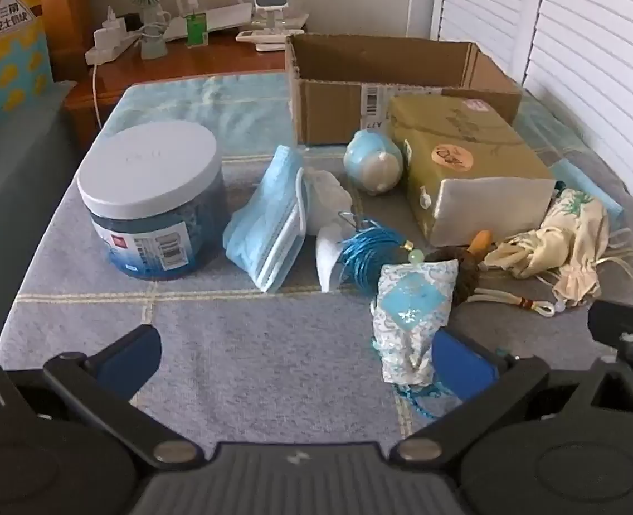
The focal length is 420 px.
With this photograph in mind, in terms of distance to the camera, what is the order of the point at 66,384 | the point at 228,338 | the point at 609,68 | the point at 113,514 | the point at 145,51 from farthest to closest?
the point at 145,51 > the point at 609,68 > the point at 228,338 > the point at 66,384 > the point at 113,514

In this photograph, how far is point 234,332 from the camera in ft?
0.795

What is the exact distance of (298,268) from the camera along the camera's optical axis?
27.7 centimetres

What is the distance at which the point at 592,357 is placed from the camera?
22.1 centimetres

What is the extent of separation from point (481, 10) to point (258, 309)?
775 mm

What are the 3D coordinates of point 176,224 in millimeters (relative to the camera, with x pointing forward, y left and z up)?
(241, 85, 20)

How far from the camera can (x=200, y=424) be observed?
201 millimetres

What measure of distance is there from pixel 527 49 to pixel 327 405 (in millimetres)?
579

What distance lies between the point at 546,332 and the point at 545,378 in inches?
7.36

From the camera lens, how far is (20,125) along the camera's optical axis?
0.594 metres

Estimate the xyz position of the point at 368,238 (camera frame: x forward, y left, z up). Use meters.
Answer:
(0.246, -0.031, 0.011)

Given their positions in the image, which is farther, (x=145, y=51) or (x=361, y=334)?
(x=145, y=51)

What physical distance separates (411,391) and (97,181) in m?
0.224

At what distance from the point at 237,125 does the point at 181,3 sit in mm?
691

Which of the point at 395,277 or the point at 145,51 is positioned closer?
the point at 395,277

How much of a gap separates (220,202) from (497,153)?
0.199 m

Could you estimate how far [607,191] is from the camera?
33.6 cm

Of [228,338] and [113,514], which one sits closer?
[113,514]

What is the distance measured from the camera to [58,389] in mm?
73

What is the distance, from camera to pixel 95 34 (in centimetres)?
69.6

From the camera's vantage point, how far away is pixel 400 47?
0.435 meters

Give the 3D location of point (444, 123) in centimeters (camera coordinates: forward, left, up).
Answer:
(29.8, -10.0, 10.2)

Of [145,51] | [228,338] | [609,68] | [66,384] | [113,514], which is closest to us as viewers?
[113,514]
